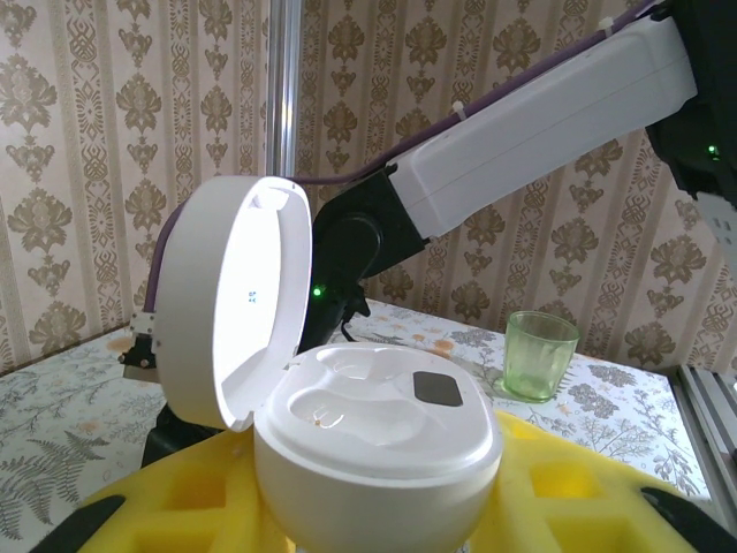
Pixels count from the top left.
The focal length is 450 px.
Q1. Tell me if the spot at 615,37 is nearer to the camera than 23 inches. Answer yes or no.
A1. yes

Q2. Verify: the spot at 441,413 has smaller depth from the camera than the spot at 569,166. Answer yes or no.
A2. yes

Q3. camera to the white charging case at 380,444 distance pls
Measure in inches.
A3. Around 2.4 inches.

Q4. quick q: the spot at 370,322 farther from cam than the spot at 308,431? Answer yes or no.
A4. yes

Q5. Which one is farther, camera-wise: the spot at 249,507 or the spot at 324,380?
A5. The spot at 324,380 sits farther back.

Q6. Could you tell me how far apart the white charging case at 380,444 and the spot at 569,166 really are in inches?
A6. I'd say 27.5 inches.

